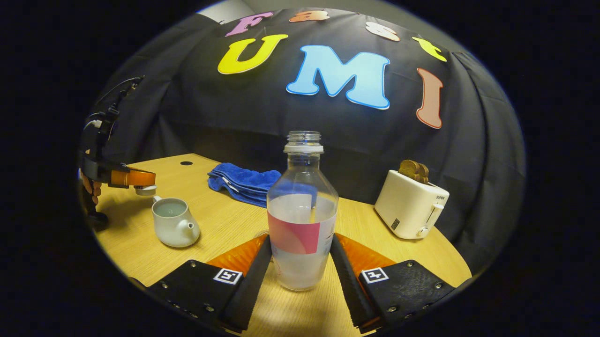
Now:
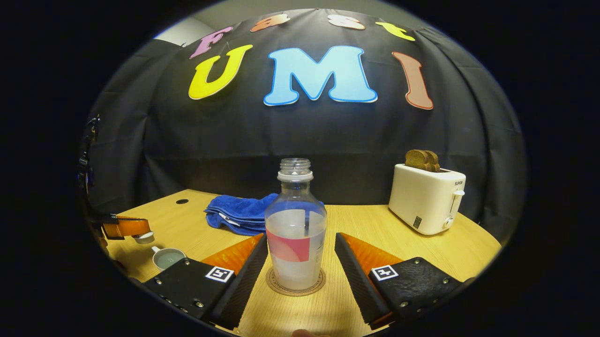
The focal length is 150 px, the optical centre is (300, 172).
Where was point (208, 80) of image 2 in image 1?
[239, 59]
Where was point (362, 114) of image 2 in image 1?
[371, 118]
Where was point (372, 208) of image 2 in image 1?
[359, 205]
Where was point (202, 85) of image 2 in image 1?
[232, 62]
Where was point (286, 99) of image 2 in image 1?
[307, 91]
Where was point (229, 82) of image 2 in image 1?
[258, 64]
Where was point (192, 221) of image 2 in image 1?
[194, 181]
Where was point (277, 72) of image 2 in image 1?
[305, 65]
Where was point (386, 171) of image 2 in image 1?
[380, 175]
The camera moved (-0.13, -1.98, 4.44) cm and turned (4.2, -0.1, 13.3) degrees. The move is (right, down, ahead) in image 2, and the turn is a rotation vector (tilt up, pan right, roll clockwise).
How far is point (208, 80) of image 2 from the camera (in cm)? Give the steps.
Match in image 1: (239, 59)
Lens distortion: too large to triangulate
Estimated depth ≈ 44.7 cm
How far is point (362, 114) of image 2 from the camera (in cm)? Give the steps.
Match in image 1: (371, 118)
Lens distortion: too large to triangulate
Estimated depth ≈ 39.8 cm
